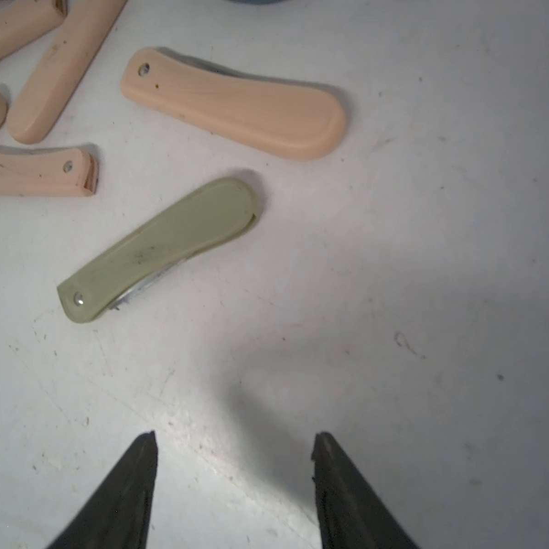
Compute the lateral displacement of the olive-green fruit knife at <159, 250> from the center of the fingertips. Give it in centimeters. Left 3.3 centimeters
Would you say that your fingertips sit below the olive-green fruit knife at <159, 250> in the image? Yes
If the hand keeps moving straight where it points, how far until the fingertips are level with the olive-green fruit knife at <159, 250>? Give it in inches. Approx. 2.3 inches
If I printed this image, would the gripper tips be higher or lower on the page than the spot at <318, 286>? Lower
